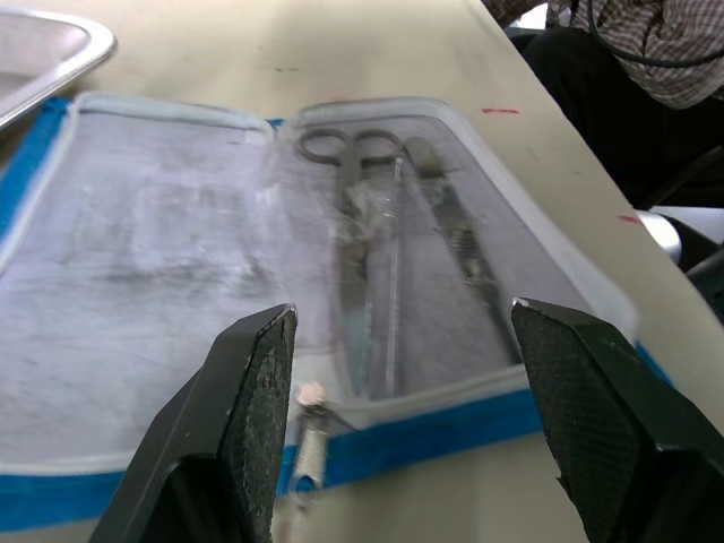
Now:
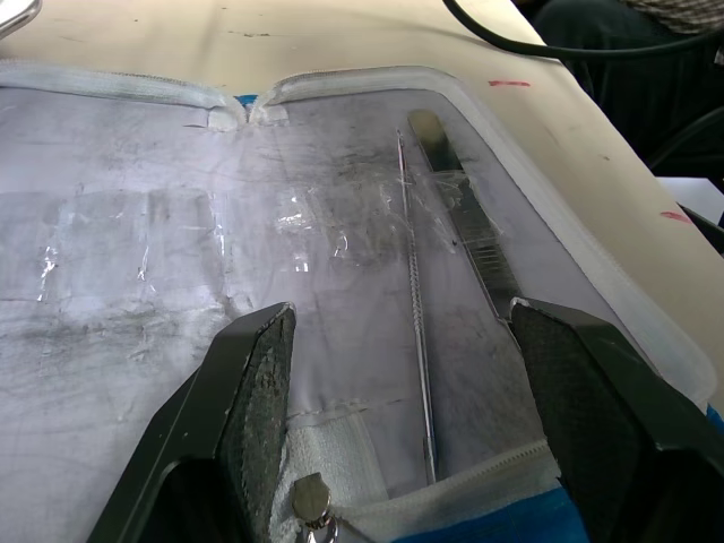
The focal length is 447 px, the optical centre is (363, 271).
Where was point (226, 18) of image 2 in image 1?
[261, 56]
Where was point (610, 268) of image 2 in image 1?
[565, 251]
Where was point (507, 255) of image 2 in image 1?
[478, 238]
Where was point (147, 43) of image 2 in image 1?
[198, 81]
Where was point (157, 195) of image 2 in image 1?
[205, 190]
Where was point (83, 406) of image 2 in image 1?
[148, 324]
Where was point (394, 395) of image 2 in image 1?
[377, 329]
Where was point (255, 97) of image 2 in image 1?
[282, 121]
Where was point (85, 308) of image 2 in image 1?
[151, 261]
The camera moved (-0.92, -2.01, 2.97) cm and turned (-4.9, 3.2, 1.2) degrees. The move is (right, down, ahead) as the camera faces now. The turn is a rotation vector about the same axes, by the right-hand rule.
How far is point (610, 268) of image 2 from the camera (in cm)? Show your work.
Match in image 1: (565, 251)
Lens distortion: small
With the camera's turn undone = (565, 251) rotated by (4.9, -3.2, -1.2) degrees = (536, 209)
Disparity in x = 536 − 610 = -74 px
Pixels from centre = 536 − 363 = 173 px
Depth = (focal length × move right − pixels from centre × move ahead) / disparity = (447 × (-0.92) − 173 × 2.97) / (-74) = (-411.24 − 513.81) / (-74) = -925.05 / (-74) = 12.5 cm
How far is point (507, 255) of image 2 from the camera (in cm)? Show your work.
Match in image 1: (478, 238)
Lens distortion: small
With the camera's turn undone = (478, 238) rotated by (4.9, -3.2, -1.2) degrees = (452, 198)
Disparity in y = 198 − 255 = -57 px
Pixels from centre = 198 − 271 = -73 px
Depth = (focal length × move down − pixels from centre × move ahead) / disparity = (447 × (-2.01) − (-73) × 2.97) / (-57) = (-898.47 − (-216.81)) / (-57) = -681.66 / (-57) = 12.0 cm
